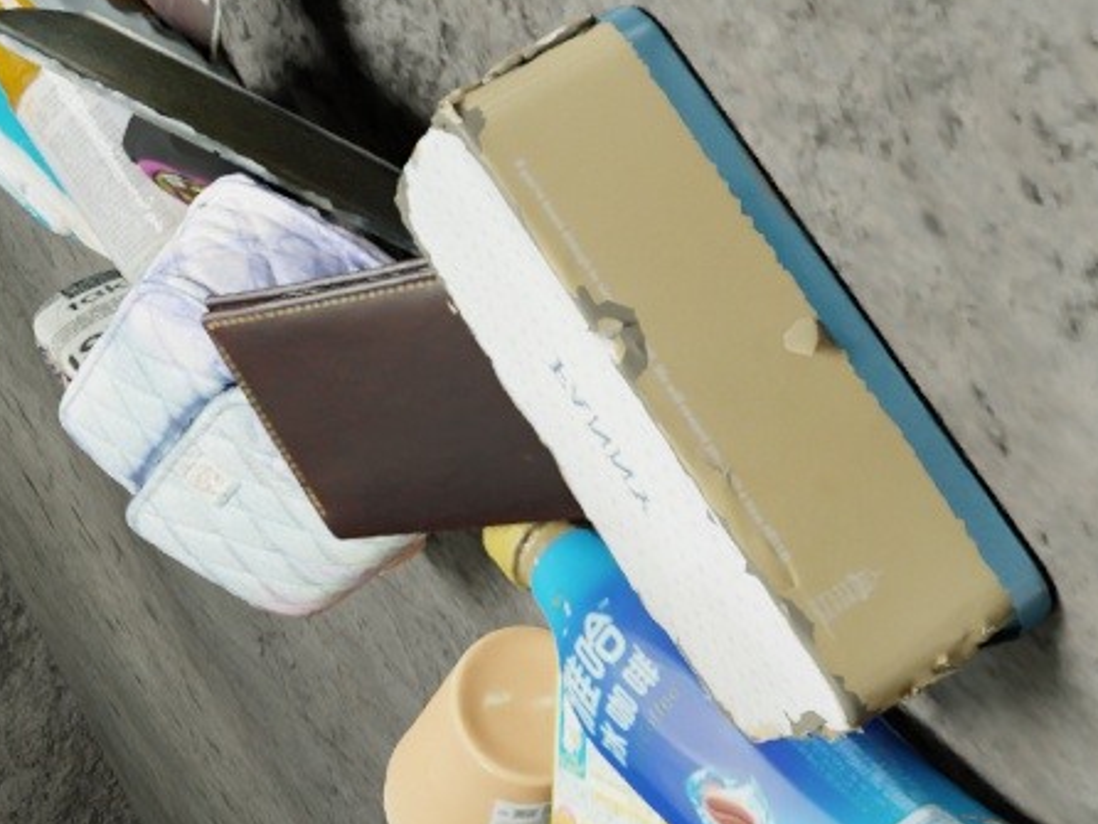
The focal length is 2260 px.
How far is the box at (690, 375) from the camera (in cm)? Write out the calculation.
Edge pixels: (490, 73), (922, 690)
Actual size ≈ 17.8 cm
Size in the image = √((922 − 490)² + (690 − 73)²) = 753 px
Depth = focal length × actual size / size in the image = 2260 × 17.8 / 753 = 53.4 cm
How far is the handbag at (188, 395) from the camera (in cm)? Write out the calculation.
Edge pixels: (95, 339), (423, 546)
Actual size ≈ 13.7 cm
Size in the image = √((423 − 95)² + (546 − 339)²) = 388 px
Depth = focal length × actual size / size in the image = 2260 × 13.7 / 388 = 79.8 cm
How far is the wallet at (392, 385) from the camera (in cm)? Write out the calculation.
Edge pixels: (209, 305), (581, 518)
Actual size ≈ 12.4 cm
Size in the image = √((581 − 209)² + (518 − 305)²) = 429 px
Depth = focal length × actual size / size in the image = 2260 × 12.4 / 429 = 65.3 cm
